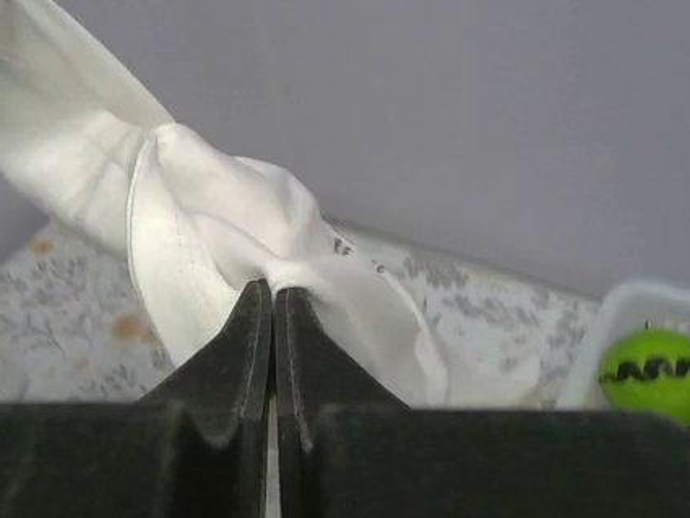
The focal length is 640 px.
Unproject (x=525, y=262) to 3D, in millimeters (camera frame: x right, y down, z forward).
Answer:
(203, 3, 747)

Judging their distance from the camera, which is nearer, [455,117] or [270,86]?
[455,117]

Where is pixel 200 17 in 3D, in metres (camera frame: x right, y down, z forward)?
(-0.171, -0.287, 0.727)

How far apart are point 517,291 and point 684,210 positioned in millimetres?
209

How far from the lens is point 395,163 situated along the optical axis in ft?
2.427

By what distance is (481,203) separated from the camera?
72.1 cm

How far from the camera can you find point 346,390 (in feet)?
0.283

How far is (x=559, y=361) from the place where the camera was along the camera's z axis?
0.705m

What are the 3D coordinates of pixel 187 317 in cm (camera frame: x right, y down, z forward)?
(-3.9, 1.4, 15.5)

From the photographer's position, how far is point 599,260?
2.288 ft

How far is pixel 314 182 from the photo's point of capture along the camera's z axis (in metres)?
0.825

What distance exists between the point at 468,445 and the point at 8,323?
2.993ft

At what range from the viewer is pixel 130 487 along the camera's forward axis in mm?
32

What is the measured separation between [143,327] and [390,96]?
415mm

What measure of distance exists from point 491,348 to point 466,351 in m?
0.026

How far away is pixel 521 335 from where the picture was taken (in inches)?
28.86

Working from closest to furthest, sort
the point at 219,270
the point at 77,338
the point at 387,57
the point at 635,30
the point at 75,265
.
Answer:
the point at 219,270, the point at 635,30, the point at 387,57, the point at 77,338, the point at 75,265

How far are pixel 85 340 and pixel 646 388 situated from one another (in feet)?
2.036

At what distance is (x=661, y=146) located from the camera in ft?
1.913

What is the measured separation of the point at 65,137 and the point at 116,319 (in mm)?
539

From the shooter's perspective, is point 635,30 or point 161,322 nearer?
point 161,322

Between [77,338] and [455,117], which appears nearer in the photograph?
[455,117]

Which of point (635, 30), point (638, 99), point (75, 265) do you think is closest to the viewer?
point (635, 30)
